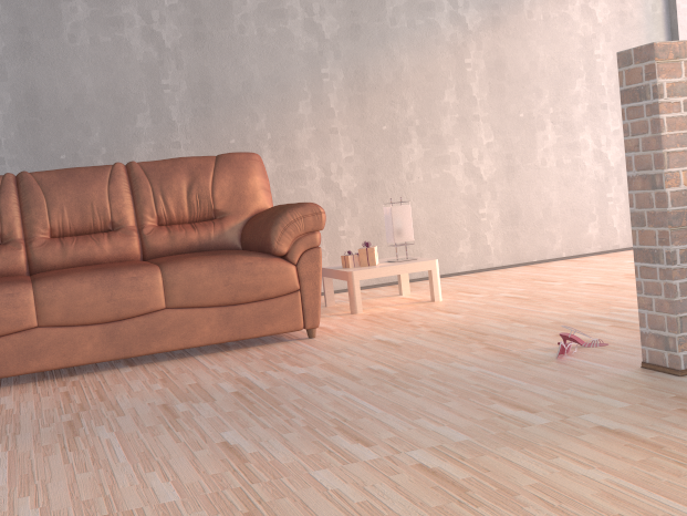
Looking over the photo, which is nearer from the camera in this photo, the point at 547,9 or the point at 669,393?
the point at 669,393

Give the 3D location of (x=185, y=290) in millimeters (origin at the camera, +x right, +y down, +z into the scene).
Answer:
(-723, 150, 4502)

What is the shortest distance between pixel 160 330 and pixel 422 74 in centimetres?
307

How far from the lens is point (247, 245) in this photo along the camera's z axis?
5.10 metres

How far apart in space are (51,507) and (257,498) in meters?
0.54

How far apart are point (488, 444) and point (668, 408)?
562 mm

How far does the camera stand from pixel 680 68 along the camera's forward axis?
121 inches

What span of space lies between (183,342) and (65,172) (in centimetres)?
125

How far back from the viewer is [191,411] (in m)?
3.41

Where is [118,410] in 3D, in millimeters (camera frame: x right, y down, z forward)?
(-814, 552, 3568)

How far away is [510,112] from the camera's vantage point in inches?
274

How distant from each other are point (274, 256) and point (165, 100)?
1.95m

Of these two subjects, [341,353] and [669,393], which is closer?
[669,393]

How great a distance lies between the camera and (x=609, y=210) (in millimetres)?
7241

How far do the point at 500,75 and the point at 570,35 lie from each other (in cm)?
64

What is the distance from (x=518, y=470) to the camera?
2.34 meters

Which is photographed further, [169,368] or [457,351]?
[169,368]

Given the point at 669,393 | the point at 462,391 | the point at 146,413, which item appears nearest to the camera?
the point at 669,393

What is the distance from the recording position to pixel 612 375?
3228 millimetres

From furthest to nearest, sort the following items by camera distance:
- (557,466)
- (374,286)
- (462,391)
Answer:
(374,286) > (462,391) > (557,466)

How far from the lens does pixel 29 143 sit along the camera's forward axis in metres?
5.94

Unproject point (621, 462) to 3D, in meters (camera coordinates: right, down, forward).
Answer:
(0.66, 0.49, 2.31)

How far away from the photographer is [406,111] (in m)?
6.70
